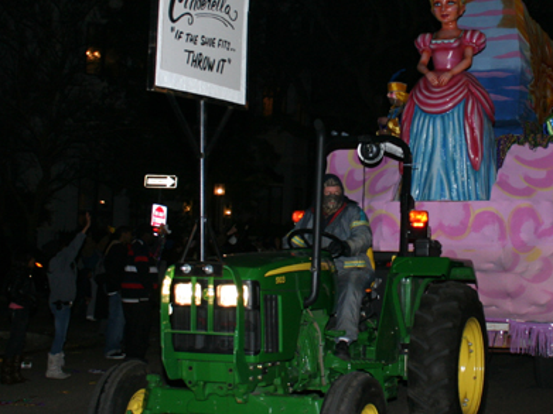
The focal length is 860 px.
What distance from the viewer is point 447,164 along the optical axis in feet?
28.7

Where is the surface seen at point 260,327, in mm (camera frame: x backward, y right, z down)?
(-5212, -85, 705)

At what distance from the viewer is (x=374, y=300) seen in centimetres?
626

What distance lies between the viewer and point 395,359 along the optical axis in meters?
6.49

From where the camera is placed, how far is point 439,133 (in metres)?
8.83

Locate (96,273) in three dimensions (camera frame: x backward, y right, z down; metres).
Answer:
(-13.33, -2.62, 0.97)

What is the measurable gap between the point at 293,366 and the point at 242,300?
2.47 ft

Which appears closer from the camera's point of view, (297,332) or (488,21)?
(297,332)

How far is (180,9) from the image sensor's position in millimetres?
5361

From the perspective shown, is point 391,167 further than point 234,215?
No

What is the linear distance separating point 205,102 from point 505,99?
455cm

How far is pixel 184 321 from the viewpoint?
5.38m

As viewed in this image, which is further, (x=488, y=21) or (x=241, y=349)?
(x=488, y=21)

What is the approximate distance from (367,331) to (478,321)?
1.38 metres

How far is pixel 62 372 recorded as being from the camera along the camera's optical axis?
1025 cm

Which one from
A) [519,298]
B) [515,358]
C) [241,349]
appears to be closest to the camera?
[241,349]

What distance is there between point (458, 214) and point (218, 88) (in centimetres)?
386

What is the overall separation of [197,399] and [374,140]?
206 cm

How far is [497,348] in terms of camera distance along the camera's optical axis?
338 inches

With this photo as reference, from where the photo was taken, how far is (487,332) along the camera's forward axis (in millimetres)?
7822

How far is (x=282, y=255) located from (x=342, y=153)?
3882 mm

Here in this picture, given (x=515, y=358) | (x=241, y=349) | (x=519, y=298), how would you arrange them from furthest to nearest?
(x=515, y=358) > (x=519, y=298) > (x=241, y=349)

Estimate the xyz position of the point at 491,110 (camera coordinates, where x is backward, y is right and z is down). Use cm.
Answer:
(-883, 224, -100)
